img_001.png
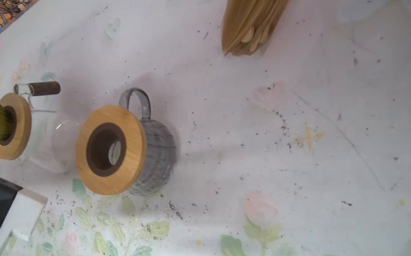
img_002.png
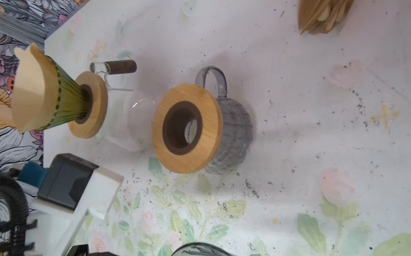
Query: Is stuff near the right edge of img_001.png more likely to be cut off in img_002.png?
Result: Yes
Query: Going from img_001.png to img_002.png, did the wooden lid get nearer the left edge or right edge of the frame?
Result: Right edge
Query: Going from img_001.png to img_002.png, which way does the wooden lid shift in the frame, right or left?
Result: Right
